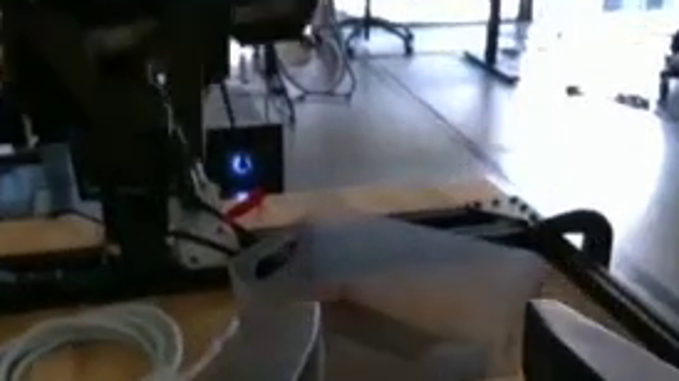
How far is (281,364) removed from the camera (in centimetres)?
8.6

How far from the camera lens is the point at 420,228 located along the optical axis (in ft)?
2.008

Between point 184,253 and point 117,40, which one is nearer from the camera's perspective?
point 117,40

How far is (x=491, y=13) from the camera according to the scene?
198.09 inches

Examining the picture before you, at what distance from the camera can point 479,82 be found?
15.579 ft

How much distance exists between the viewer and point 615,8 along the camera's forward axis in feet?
16.664

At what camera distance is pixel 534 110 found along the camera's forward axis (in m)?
4.226

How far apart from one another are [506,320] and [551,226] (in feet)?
0.747

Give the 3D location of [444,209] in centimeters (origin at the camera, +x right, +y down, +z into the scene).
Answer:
(10.6, 1.9, 79.8)

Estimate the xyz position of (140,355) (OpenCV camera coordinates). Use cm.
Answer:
(-14.6, 12.2, 59.3)

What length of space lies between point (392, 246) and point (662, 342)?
0.226m

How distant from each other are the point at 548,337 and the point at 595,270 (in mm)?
642

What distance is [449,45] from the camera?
17.140 ft

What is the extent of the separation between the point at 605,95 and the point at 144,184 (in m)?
4.220

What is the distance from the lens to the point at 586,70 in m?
4.825

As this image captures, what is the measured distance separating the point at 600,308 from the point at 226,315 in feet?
1.035

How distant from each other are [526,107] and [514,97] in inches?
6.66

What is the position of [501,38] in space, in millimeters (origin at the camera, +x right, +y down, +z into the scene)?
(1064, -993, 5228)

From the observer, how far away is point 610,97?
4438mm
